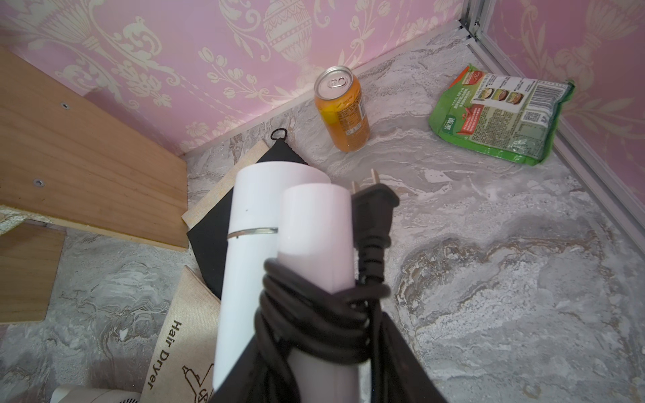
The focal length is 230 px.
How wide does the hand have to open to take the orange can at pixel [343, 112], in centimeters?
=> About 6.0 centimeters
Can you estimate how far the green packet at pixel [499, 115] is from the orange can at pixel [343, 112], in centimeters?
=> About 21.1 centimeters
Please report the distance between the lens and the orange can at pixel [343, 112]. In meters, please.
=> About 0.299 meters
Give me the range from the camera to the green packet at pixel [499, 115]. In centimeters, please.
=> About 30.5 centimeters
